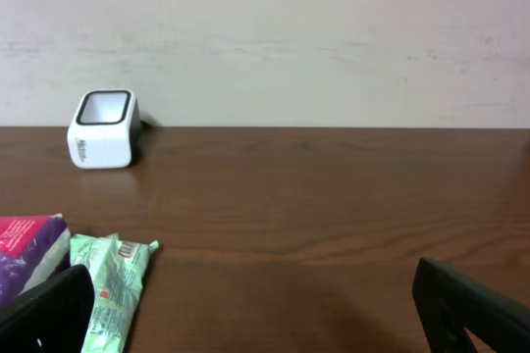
What distance is the purple packet at (0,254) from the camera at?
(A) 0.538 metres
(B) 1.164 metres
(C) 0.249 metres
(D) 2.515 metres
=> (C)
Determine whether the teal packet at (114,258) is within 0.4 metres of the end-effector fingertips.
(A) Yes
(B) No
=> (A)
I'm aiming for the purple packet at (0,254): left or right from here?
(A) right
(B) left
=> (B)
